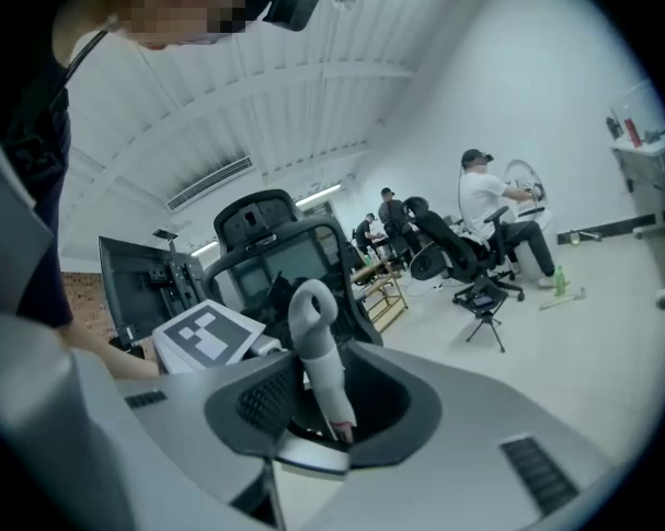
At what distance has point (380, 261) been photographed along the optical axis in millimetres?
1809

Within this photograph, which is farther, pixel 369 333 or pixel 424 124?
pixel 424 124

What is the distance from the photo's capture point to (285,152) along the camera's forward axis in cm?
235.4

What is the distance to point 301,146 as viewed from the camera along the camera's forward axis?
2385 mm

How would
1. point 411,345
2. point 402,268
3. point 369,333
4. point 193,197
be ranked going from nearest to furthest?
point 369,333, point 411,345, point 193,197, point 402,268

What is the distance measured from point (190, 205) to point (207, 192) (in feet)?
1.187

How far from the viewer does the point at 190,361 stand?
8.1 cm

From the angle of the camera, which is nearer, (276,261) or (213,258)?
(276,261)

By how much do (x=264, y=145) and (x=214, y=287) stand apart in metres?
2.456

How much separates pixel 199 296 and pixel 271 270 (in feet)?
4.023

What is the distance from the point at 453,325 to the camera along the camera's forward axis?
1168mm

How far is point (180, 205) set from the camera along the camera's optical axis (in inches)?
66.63

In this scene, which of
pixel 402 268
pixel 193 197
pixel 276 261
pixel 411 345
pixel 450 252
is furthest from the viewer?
pixel 402 268

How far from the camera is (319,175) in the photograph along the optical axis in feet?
11.632

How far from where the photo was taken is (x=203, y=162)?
1634mm

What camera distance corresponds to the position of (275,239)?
17.85 inches

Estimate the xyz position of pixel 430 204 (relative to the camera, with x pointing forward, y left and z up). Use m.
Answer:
(2.479, -1.658, 1.027)

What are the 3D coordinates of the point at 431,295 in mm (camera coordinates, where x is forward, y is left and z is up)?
(1846, -1203, -364)

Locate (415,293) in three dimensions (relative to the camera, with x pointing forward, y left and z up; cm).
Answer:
(210.1, -112.8, -38.8)

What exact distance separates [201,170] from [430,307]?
3408mm

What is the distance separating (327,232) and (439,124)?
2.489 metres

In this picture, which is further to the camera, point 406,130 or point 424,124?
point 406,130

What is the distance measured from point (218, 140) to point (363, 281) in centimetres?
296.5
